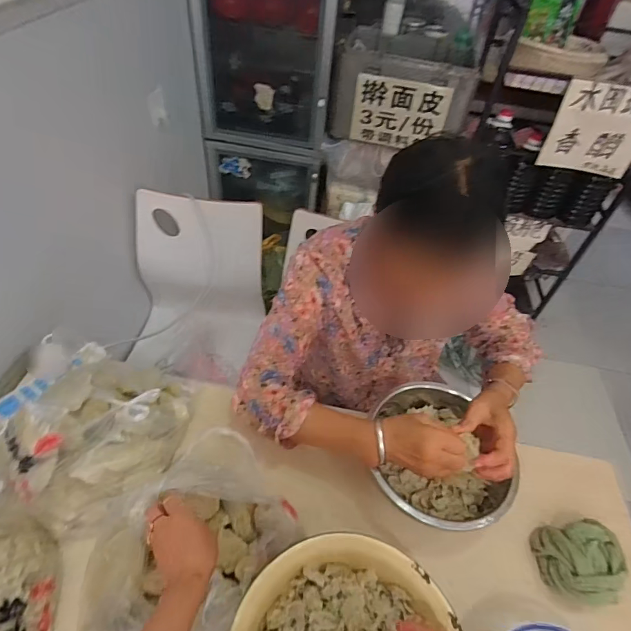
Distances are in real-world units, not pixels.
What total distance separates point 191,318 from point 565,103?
4.192 feet

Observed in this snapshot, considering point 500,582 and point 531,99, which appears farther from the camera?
point 531,99

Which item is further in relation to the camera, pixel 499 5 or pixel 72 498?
pixel 499 5

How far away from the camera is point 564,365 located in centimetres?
195.1

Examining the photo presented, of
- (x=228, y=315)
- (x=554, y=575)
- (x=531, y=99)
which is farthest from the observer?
(x=531, y=99)

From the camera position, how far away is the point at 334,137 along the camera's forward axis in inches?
57.69

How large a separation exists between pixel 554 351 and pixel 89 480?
2295 mm

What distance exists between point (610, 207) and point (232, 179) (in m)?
1.409

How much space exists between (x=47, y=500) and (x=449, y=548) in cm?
59.1

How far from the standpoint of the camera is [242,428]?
0.684 meters

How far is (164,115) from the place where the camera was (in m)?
1.169

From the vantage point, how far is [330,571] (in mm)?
556

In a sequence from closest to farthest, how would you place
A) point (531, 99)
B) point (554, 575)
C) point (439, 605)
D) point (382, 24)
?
point (439, 605) → point (554, 575) → point (531, 99) → point (382, 24)

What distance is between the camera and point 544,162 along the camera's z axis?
138.9 cm

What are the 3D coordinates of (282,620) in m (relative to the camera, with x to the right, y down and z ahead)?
(-0.040, 0.375, 0.517)

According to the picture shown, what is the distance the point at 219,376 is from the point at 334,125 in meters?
0.926

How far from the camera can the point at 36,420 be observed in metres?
0.578

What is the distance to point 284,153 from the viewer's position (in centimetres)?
153.5

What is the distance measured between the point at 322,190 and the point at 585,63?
86.8cm

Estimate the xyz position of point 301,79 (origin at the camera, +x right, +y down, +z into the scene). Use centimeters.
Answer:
(-4.7, -79.1, 140.6)

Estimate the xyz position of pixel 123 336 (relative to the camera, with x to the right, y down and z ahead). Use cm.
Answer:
(-55.0, 6.0, 120.6)

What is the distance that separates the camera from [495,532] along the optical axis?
664 millimetres

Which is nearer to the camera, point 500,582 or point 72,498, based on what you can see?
point 72,498
